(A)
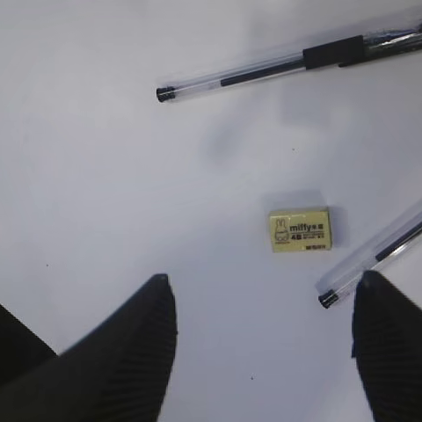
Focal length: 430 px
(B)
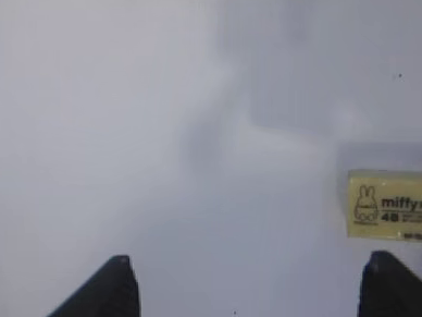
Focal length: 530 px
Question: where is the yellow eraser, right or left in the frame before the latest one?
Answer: right

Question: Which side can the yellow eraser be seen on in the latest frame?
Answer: right

